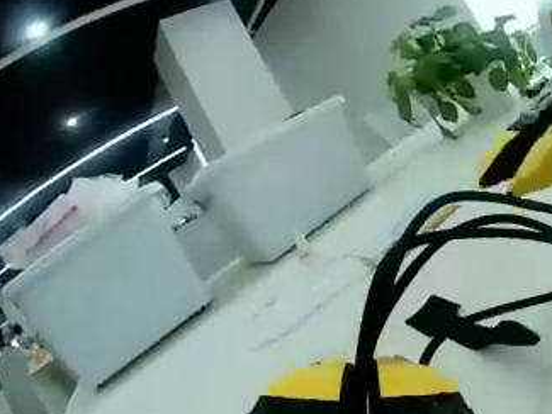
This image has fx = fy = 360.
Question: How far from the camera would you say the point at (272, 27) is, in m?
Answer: 4.148 metres

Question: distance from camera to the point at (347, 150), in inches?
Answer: 33.3 inches

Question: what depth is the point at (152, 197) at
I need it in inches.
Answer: 27.9 inches

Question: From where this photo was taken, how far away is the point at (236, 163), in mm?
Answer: 730 millimetres

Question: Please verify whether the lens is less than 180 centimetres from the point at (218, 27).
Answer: no

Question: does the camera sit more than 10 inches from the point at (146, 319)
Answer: yes

